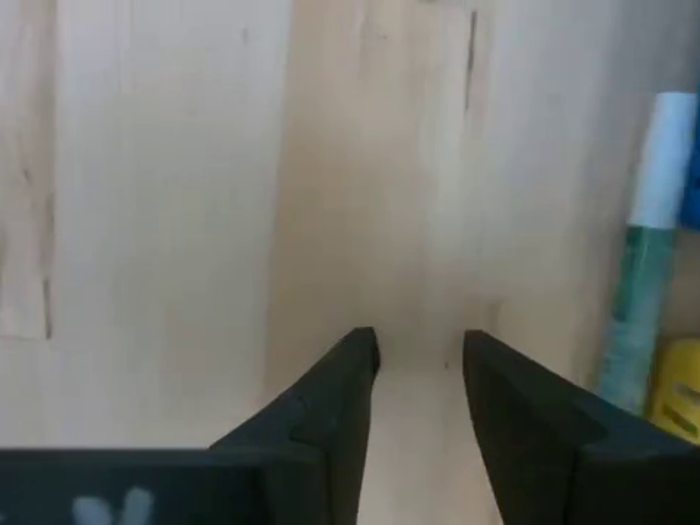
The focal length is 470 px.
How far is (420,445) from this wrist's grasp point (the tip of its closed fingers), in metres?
0.024

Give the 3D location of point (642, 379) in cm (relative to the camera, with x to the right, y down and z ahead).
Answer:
(6.7, 2.7, 10.5)

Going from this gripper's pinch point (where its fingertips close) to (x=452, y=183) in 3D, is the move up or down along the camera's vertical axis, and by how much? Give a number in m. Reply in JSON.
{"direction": "up", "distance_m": 0.036}

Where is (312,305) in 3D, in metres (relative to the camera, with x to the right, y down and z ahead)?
(-0.008, 0.009, 0.104)

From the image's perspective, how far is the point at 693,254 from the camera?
10.7 cm

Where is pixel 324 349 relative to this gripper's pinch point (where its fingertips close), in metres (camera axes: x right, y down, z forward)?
(-0.021, 0.000, -0.002)

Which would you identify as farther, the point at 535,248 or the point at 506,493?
the point at 535,248

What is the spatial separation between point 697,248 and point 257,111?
0.104 m

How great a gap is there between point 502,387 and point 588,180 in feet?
0.175

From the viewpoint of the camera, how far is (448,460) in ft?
0.364

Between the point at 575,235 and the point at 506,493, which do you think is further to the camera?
the point at 575,235

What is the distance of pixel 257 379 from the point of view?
0.106 meters

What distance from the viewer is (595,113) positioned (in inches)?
4.03

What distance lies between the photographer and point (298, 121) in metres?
0.096

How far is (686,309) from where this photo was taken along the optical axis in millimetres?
109

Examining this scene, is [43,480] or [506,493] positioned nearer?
[43,480]

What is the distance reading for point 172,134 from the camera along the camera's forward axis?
9.4 cm

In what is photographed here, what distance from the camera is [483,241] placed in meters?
0.103

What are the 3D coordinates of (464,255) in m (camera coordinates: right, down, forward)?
(0.025, -0.001, 0.103)

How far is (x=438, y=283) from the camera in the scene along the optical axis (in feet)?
0.339

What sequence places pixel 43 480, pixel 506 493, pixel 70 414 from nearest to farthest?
1. pixel 43 480
2. pixel 506 493
3. pixel 70 414

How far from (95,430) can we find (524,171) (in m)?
0.109

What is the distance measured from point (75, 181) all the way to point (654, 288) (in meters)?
0.124

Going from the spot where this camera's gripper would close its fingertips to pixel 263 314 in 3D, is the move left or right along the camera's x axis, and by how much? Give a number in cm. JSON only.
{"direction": "left", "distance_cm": 3.4}

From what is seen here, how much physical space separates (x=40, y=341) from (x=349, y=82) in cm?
8.3

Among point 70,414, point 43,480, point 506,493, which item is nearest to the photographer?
point 43,480

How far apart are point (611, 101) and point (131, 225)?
0.106 meters
